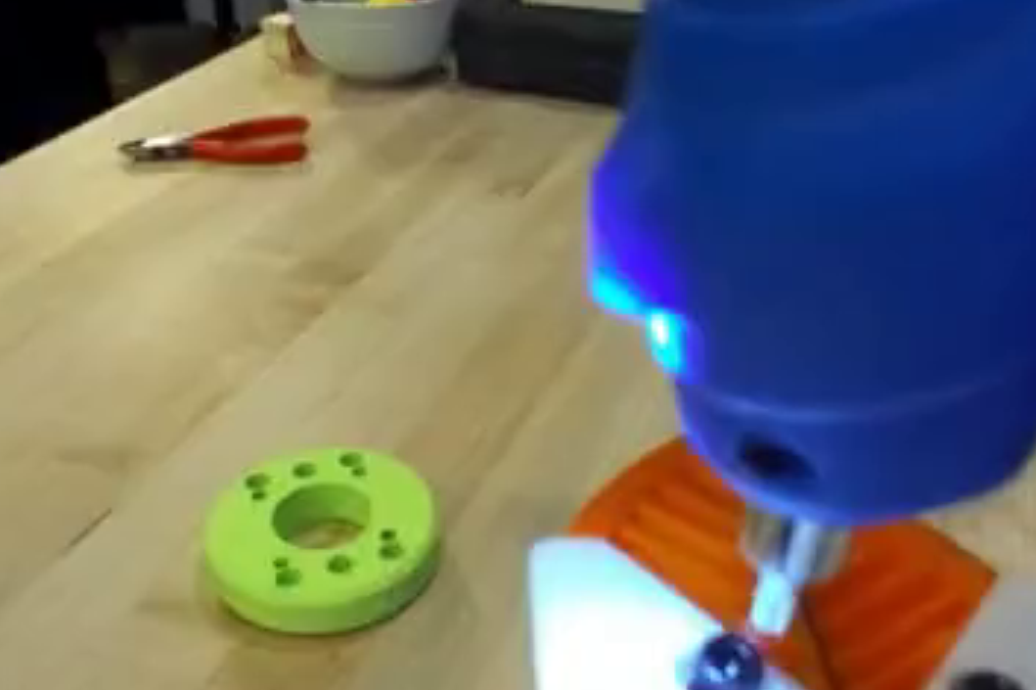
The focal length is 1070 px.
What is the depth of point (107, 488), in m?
0.455
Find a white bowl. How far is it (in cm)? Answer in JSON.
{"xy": [374, 42], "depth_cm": 83.3}
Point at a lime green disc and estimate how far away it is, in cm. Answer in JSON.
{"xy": [321, 527], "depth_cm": 42.4}
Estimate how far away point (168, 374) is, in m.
0.527
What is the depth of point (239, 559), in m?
0.389
